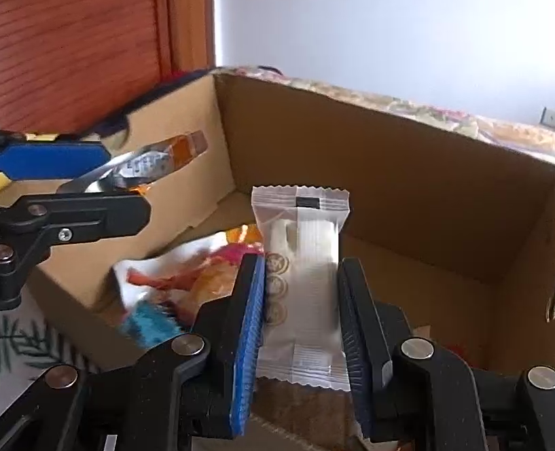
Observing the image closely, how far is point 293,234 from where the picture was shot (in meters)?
0.124

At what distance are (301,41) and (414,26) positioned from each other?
1.952 ft

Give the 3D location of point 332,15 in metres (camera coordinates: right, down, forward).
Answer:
(0.260, -0.999, 1.812)

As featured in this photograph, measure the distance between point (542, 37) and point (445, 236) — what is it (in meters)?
1.663

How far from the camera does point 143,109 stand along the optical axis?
0.987ft

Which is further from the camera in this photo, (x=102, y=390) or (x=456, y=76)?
(x=456, y=76)

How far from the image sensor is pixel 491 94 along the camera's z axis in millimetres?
1674

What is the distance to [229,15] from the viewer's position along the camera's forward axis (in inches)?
81.76

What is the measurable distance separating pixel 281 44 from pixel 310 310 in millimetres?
2156

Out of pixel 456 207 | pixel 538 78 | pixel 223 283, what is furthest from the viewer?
pixel 538 78

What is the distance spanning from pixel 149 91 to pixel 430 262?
1014 mm

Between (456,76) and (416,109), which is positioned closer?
(416,109)

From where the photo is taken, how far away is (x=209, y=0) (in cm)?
195.9

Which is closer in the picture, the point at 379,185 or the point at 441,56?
the point at 379,185

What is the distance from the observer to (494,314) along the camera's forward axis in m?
0.293

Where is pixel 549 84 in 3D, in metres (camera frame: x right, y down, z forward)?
(1.217, -0.586, 1.502)

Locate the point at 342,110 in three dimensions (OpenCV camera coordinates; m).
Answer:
(0.049, -0.087, 0.308)

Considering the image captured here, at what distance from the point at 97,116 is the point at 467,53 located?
1537mm

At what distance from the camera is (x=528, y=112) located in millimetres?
1630

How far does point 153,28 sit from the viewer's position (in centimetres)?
108.9

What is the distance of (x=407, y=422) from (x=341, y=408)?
0.169m

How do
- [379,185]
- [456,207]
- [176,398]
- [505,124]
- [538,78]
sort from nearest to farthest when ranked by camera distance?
[176,398], [456,207], [379,185], [505,124], [538,78]

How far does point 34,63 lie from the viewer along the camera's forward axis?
0.792 metres
